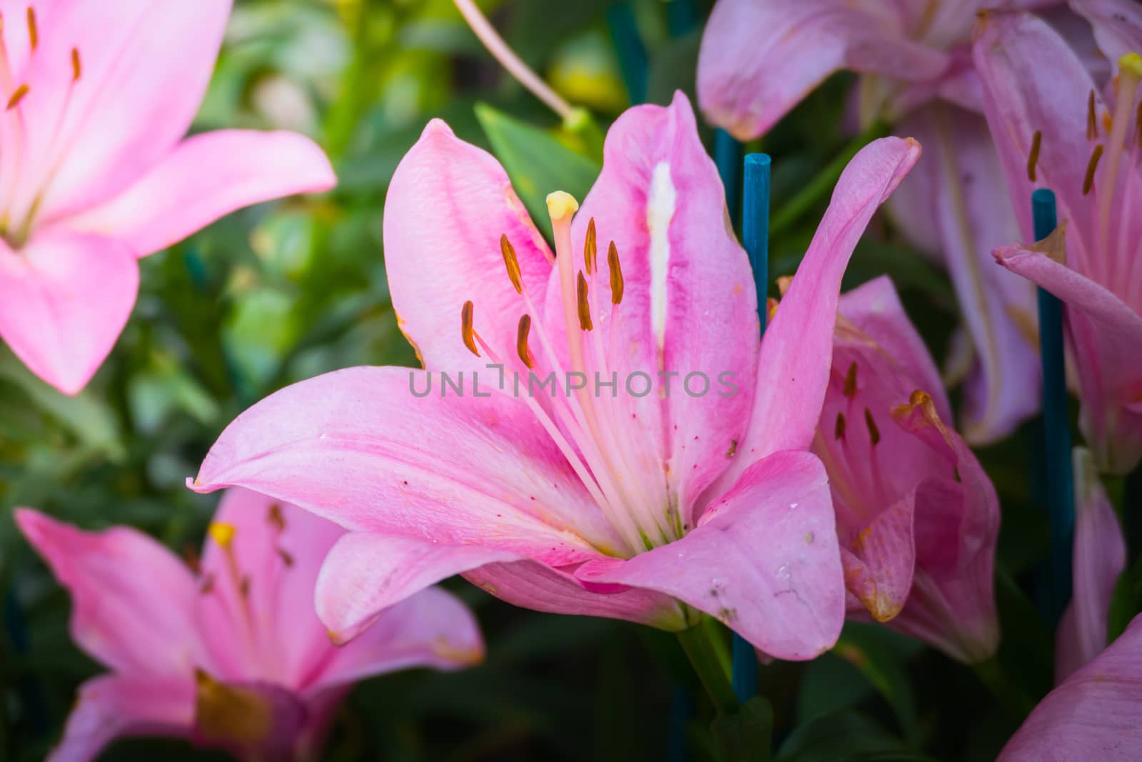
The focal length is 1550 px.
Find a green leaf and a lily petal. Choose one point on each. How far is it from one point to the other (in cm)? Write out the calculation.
Green leaf: pixel (536, 162), depth ~ 47.3 cm
Lily petal: pixel (410, 464), depth ~ 36.8 cm
Difference in the image plane ~ 9.0 cm
Depth difference = 47.3 - 36.8 = 10.5 cm
Total distance = sqrt(difference in the image plane**2 + depth difference**2) = sqrt(9.0**2 + 10.5**2) = 13.8 cm
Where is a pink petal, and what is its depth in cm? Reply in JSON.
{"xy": [668, 302], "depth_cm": 38.9}
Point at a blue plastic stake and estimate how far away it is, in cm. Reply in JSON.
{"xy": [763, 276], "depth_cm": 39.1}
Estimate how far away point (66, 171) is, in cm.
44.5
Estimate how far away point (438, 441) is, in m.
0.375
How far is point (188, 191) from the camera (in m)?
0.429
